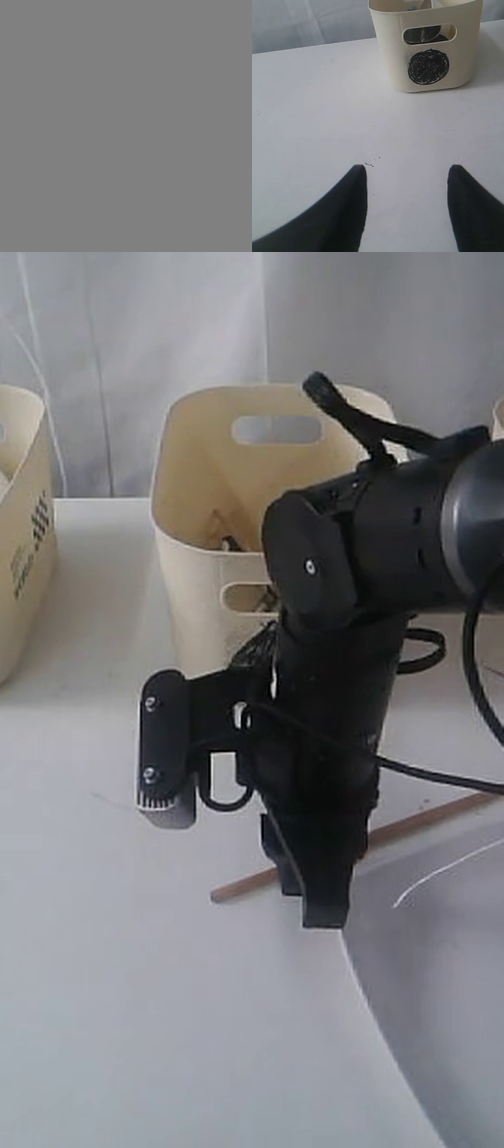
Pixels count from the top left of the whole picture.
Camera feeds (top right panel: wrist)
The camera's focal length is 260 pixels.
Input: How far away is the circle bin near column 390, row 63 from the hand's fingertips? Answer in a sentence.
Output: It measures 30 centimeters.
